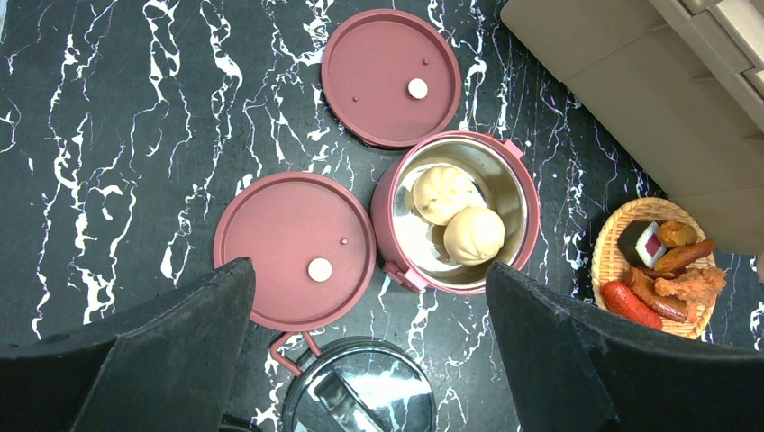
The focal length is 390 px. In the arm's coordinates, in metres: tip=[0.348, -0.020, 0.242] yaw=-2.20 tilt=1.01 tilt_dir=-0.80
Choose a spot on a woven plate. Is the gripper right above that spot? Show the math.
Woven plate: at (645, 209)
Where the gripper would land: (308, 263)
Offset right in the picture: about 0.383 m
Offset up in the picture: about 0.065 m
Picture right, in the arm's axes = (cos(yaw), sin(yaw)) = (cos(-2.20), sin(-2.20)) = (-0.589, -0.808)
Picture up, in the arm's axes = (-sin(yaw), cos(yaw)) = (0.808, -0.589)
Move = offset right * picture right + offset up * picture up = 0.383 * (-0.589, -0.808) + 0.065 * (0.808, -0.589) = (-0.173, -0.348) m
Target = tip + move = (0.348, -0.020) + (-0.173, -0.348) = (0.175, -0.368) m
Distance to move = sqrt((-0.173)^2 + (-0.348)^2) = 0.389 m
Lined up (within 0.02 m)? 0.389 >= 0.02, so no
